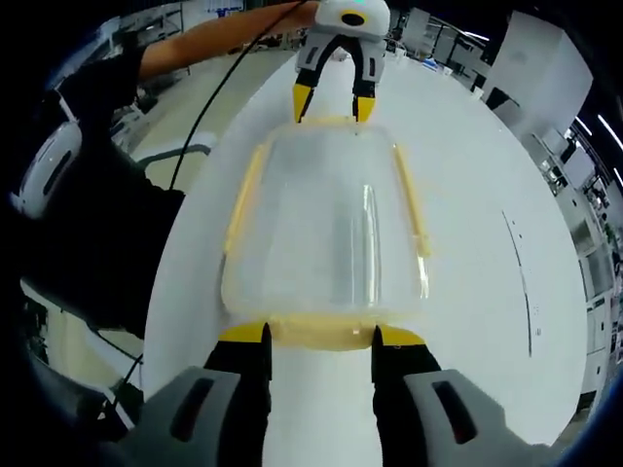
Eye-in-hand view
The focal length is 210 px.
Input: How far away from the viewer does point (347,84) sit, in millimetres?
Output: 485 mm
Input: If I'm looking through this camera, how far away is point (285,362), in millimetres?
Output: 170 mm
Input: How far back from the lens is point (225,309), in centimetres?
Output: 18.8 cm
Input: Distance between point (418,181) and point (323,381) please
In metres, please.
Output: 0.310 m
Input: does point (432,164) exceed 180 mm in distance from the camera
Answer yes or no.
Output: Yes
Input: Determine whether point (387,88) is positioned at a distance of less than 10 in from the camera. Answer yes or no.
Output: No
